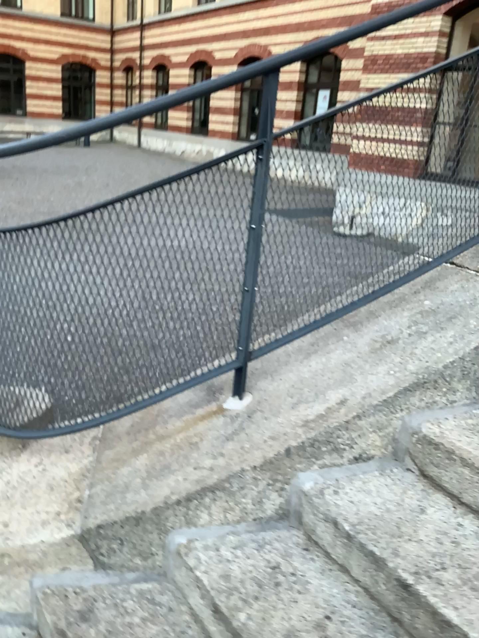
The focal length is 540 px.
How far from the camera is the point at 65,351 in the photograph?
1611 mm

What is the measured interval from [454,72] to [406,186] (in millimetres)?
349

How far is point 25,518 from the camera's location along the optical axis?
1.48 meters

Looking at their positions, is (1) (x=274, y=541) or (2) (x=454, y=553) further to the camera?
(1) (x=274, y=541)

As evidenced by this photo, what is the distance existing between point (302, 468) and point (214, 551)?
32 centimetres

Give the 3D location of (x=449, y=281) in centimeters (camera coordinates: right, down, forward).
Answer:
(75, -11, 191)

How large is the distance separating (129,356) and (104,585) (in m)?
0.62

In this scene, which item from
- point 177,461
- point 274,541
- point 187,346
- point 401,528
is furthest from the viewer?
point 187,346

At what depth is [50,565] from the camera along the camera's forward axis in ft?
4.67

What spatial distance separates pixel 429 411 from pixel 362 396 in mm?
225

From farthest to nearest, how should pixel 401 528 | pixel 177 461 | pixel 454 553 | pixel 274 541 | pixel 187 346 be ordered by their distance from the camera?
pixel 187 346, pixel 177 461, pixel 274 541, pixel 401 528, pixel 454 553

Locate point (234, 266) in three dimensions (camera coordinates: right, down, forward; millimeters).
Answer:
(-12, -133, 1563)

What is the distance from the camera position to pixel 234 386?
1.74 metres

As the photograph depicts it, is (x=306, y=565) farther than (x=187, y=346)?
No

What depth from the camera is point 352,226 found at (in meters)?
1.63

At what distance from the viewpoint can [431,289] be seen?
188cm

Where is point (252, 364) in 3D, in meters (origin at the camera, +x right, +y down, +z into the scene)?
(0.05, 0.18, 1.83)

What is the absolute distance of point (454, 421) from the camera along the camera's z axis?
1.53 meters

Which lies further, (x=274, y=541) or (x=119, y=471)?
(x=119, y=471)

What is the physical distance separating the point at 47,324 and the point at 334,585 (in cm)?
106

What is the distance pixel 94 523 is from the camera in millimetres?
1441

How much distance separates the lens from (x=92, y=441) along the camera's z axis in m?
1.74

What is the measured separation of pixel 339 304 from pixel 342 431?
444 mm
